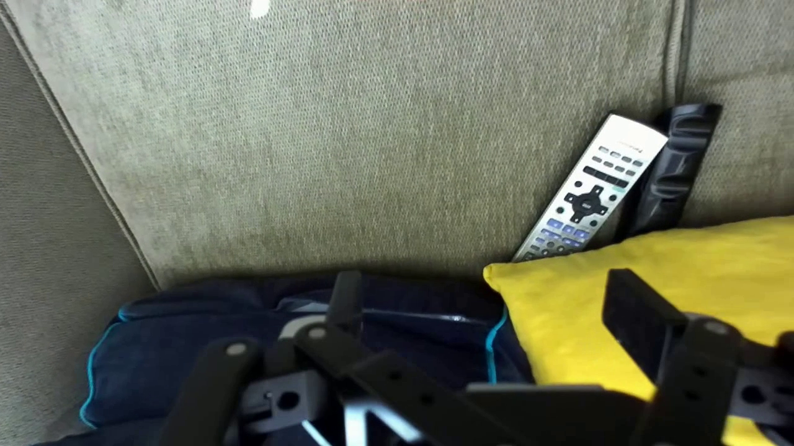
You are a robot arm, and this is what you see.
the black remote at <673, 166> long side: 10.6 centimetres
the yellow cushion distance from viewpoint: 34.1 centimetres
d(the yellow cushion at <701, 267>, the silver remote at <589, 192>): 9.7 centimetres
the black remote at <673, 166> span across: 3.4 centimetres
